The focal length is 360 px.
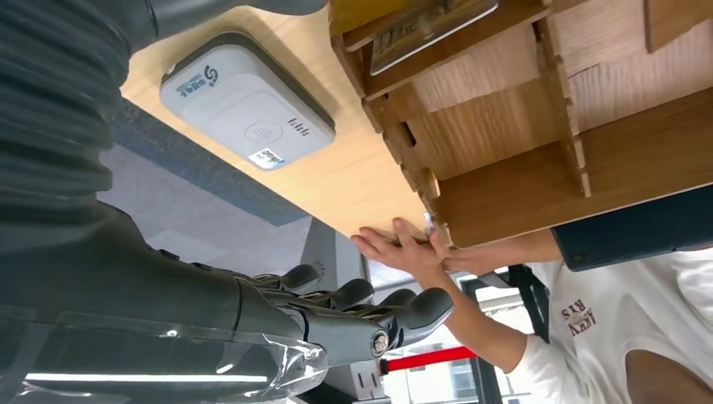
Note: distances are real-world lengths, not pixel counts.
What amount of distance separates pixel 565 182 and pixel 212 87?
0.25 meters

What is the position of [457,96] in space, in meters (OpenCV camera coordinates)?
(0.065, -0.070, 0.230)

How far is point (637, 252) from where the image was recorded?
1.309 feet

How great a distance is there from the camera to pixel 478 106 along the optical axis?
0.25 m

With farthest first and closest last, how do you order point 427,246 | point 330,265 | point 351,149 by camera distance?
1. point 330,265
2. point 427,246
3. point 351,149

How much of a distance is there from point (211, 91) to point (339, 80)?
0.10m

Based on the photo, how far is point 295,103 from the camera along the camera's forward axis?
0.28m

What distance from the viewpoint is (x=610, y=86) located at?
228 millimetres

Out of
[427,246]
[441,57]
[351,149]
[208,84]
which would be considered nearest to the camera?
[441,57]

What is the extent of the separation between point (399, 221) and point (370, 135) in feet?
0.68

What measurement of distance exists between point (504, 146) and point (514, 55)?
0.259ft

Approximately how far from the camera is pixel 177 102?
0.862 feet

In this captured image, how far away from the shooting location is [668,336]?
0.63 meters

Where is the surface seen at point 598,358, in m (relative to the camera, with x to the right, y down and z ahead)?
(0.483, 0.301, 0.712)

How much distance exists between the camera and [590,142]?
0.809ft

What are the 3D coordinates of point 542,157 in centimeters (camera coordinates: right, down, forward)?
(13.5, -3.5, 26.0)

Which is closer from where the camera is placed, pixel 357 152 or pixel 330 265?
pixel 357 152

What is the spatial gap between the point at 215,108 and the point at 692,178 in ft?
1.02

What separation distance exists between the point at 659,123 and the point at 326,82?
0.23 m

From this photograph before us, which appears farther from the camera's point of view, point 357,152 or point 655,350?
point 655,350

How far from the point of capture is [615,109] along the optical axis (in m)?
0.24

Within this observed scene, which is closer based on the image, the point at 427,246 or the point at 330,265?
the point at 427,246

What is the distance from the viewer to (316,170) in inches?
16.10
